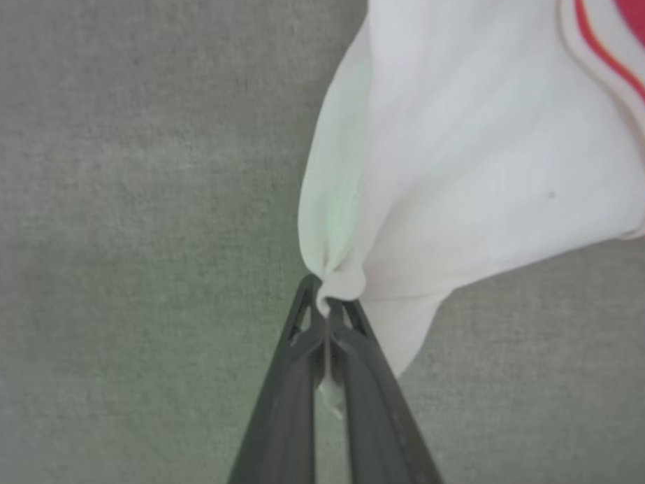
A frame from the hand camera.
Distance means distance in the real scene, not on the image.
The estimated distance from the spot at (185, 464) to the spot at (575, 191) is 0.183 m.
The spot at (185, 464) has a depth from the camera of 0.140 m.
Judging by eye, the spot at (162, 338) is 0.132 m from the camera.
Between the spot at (72, 115) and the spot at (67, 284), the distance is 0.063 m.
The spot at (575, 22) has a depth from the camera of 0.111 m.
